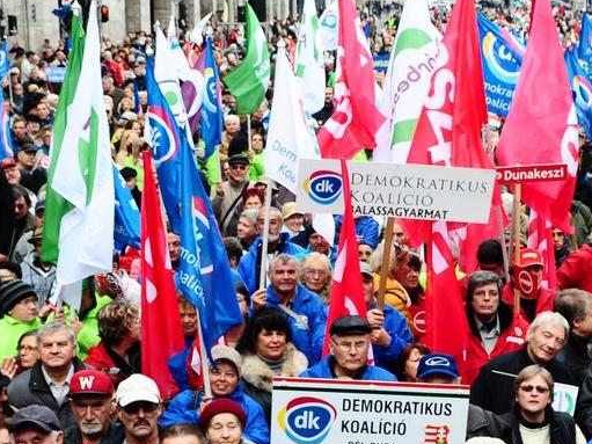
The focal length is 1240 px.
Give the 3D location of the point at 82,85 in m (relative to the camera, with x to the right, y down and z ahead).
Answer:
(-1.34, -0.86, 8.08)

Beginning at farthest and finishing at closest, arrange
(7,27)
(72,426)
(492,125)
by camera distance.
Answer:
(7,27), (492,125), (72,426)

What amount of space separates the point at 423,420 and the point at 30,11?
38.8 meters

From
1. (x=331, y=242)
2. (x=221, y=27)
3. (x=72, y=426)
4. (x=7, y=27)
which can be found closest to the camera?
(x=72, y=426)

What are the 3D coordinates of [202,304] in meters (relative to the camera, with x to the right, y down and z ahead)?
(-0.56, 0.50, 7.58)

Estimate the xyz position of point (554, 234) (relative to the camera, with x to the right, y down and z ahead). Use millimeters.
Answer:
(2271, 112, 10819)

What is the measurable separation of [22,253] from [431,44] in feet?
13.0

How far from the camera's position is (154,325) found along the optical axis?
733 cm

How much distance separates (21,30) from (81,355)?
3381 centimetres

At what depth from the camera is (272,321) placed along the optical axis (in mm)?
7091

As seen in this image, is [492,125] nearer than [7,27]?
Yes

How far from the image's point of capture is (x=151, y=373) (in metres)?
7.35

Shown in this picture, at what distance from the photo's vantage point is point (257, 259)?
10.2 m

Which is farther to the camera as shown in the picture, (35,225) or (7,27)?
(7,27)

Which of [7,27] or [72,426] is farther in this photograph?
[7,27]

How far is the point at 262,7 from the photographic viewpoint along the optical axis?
53.3 m

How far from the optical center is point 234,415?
573 centimetres

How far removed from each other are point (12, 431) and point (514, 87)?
23.6ft

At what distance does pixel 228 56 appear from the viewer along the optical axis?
29882 mm

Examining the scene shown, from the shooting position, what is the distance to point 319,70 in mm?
15498

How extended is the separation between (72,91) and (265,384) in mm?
2575

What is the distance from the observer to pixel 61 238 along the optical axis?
26.0 feet

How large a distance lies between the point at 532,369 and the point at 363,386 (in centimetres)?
188
